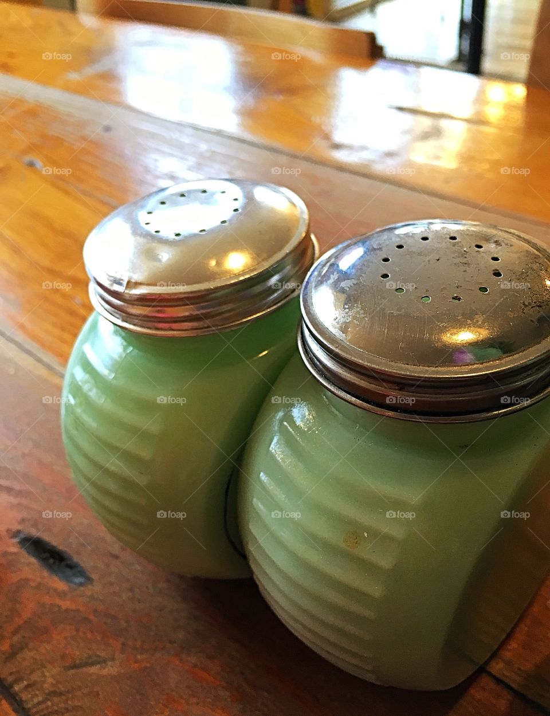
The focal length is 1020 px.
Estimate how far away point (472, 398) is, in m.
0.196
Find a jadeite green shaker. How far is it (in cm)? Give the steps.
Pixel: (182, 363)
Endpoints: (142, 555), (219, 180)
Size in the image = √((219 − 142)² + (555 − 180)²) = 383 px
Real size ≈ 8.9 cm
Depth = focal length × real size ÷ size in the image = 1020 × 8.9 ÷ 383 = 23.7 cm
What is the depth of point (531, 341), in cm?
19.8
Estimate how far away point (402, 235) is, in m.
0.224
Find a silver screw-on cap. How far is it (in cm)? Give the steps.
Pixel: (200, 256)
Endpoints: (90, 282), (309, 232)
Size in the image = √((309 − 90)² + (282 − 232)²) = 225 px
Real size ≈ 5.1 cm
Depth = focal length × real size ÷ size in the image = 1020 × 5.1 ÷ 225 = 23.1 cm
